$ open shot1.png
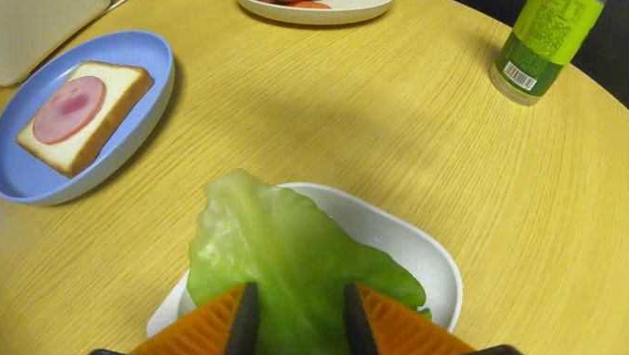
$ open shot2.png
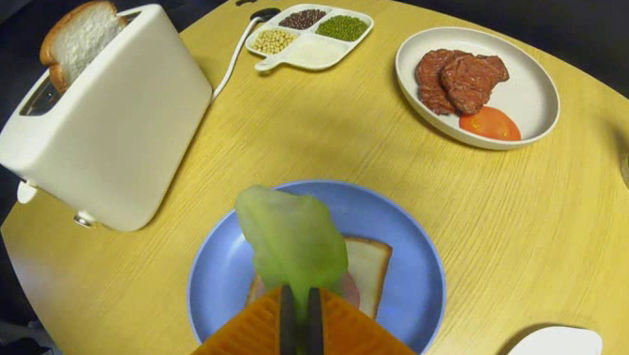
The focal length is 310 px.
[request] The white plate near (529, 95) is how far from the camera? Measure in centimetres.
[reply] 30.0 cm.
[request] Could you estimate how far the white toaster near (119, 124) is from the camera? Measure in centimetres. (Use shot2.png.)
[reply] 21.9 cm.
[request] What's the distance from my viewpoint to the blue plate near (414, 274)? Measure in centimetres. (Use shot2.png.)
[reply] Around 22.2 cm.
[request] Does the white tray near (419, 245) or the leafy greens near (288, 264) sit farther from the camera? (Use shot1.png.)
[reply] It's the white tray.
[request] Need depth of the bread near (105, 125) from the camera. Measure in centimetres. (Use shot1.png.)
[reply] It's roughly 18.9 cm from the lens.
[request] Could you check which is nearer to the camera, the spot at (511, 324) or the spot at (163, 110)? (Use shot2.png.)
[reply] It's the spot at (511, 324).
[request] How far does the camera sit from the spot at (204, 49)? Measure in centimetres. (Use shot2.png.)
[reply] About 43.5 cm.
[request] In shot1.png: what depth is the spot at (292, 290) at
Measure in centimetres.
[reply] 13.2 cm from the camera.
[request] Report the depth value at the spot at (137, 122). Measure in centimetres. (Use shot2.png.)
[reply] That's 23.9 cm.
